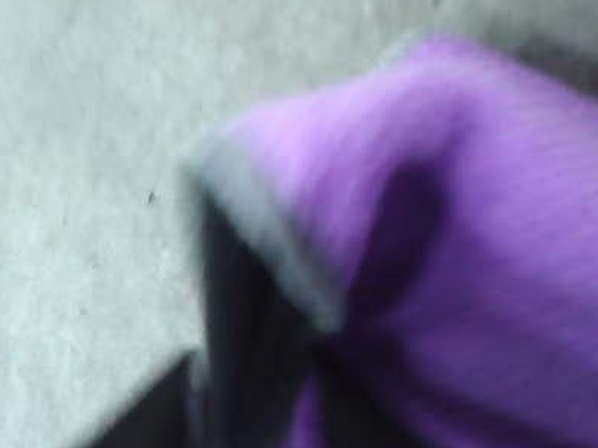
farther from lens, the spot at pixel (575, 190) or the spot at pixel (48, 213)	spot at pixel (48, 213)
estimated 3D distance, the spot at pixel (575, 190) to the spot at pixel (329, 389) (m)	0.052
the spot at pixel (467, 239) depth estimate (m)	0.127
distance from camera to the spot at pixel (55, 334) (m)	0.275
